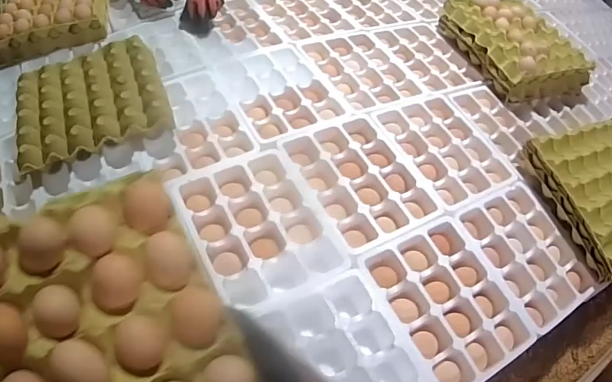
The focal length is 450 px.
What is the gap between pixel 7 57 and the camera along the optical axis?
2.700ft

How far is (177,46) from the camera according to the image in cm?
88.3

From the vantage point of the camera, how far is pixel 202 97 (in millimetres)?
798

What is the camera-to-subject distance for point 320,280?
1.891ft

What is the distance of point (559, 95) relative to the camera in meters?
0.928

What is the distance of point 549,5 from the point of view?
4.248 ft

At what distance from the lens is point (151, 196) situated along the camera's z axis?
350 millimetres

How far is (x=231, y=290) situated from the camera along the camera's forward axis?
0.581m

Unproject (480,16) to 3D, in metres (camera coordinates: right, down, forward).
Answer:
(0.400, -0.410, 0.924)

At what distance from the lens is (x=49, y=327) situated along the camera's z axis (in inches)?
10.74

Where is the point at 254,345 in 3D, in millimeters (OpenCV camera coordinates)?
(-38, 114, 315)

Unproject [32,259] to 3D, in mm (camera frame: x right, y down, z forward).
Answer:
(-210, 50, 293)
